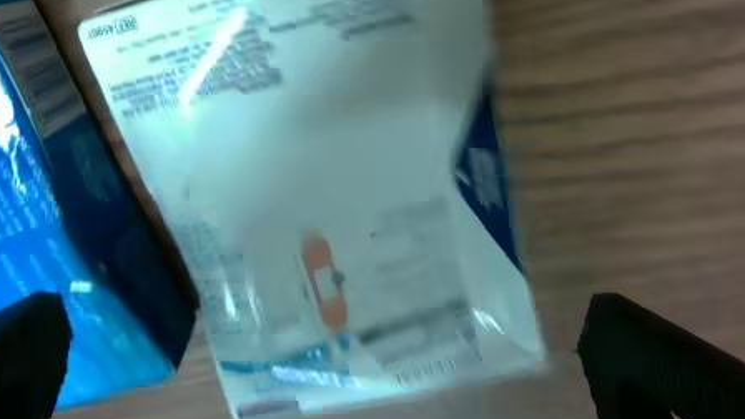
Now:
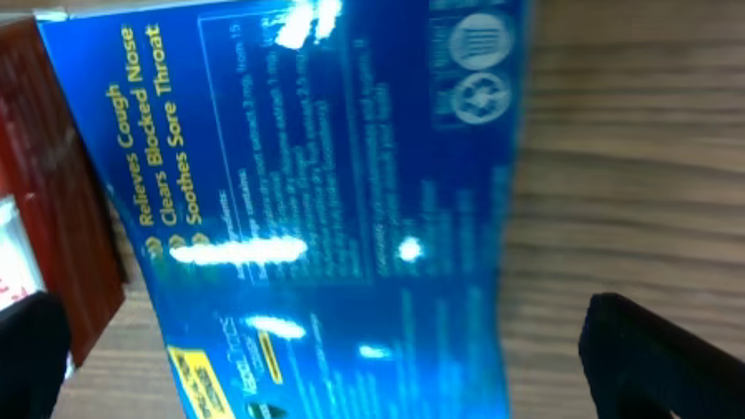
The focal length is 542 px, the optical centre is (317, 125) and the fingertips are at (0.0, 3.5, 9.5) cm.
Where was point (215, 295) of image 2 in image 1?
out of view
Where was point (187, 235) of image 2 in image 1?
out of view
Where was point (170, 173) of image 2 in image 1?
out of view
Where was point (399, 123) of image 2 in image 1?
out of view
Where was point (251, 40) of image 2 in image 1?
out of view
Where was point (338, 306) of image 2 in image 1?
out of view
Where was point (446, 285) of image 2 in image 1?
[25, 240]
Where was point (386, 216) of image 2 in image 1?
out of view
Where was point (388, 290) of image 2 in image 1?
out of view
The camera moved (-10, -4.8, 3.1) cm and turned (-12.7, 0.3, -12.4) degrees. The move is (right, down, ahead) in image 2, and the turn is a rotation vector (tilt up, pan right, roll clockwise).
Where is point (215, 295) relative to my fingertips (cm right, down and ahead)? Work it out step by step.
Same point in image 1: out of view, so can't triangulate
Depth ≈ 11.2 cm
Right of the camera = (x - centre x) · depth / focal length = (215 - 317) · 11.2 / 542 = -2.1 cm
Down from the camera = (y - centre y) · depth / focal length = (295 - 125) · 11.2 / 542 = 3.5 cm
Offset = (right, down, depth) - fingertips = (-2.1, 3.5, 11.2) - (0.0, 3.5, 9.5) = (-2.1, 0.0, 1.7) cm
Is that point where the fingertips would close? no
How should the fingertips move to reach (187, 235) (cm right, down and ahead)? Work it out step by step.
Same point in image 1: out of view, so can't triangulate
Depth ≈ 10.6 cm
Right of the camera = (x - centre x) · depth / focal length = (187 - 317) · 10.6 / 542 = -2.5 cm
Down from the camera = (y - centre y) · depth / focal length = (235 - 125) · 10.6 / 542 = 2.2 cm
Offset = (right, down, depth) - fingertips = (-2.5, 2.2, 10.6) - (0.0, 3.5, 9.5) = (-2.5, -1.3, 1.1) cm
Is that point where the fingertips would close? no
